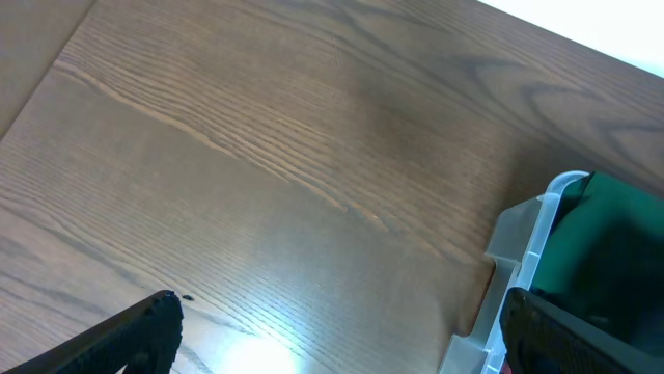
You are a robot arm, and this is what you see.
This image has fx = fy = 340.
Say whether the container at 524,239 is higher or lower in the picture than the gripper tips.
higher
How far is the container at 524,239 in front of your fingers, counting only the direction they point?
about 18.9 cm
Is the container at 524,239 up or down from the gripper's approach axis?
down
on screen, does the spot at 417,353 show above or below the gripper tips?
below
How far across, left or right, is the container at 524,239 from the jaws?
right 17.8 cm
